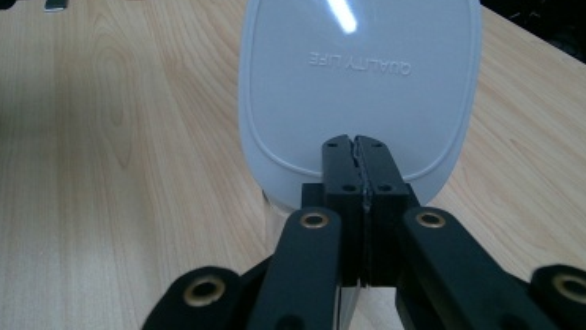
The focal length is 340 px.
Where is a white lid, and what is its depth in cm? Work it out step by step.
Pixel: (359, 54)
Edge pixels: (240, 79), (476, 79)
Size in the image = 476 - 240 = 236 px
Real size ≈ 7.8 cm
Distance from the camera = focal length · real size / size in the image = 340 · 7.8 / 236 = 11.2 cm
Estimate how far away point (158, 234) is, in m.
0.216
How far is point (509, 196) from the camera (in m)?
0.256
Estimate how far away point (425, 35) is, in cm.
11.1
